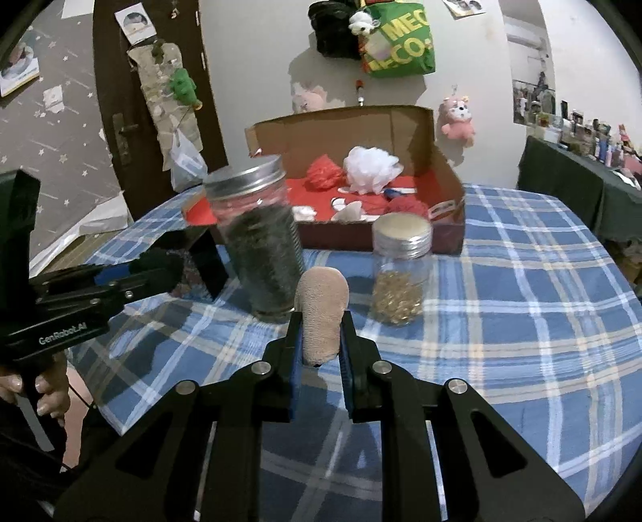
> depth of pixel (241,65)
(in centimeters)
approx. 112.1 centimeters
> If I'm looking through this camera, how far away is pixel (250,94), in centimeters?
approx. 123.4 centimeters
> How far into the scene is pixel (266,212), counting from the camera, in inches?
approx. 6.1 inches
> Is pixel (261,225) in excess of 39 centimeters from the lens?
no
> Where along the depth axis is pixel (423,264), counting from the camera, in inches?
approx. 6.2 inches
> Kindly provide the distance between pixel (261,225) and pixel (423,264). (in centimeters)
approx. 11.1 centimeters
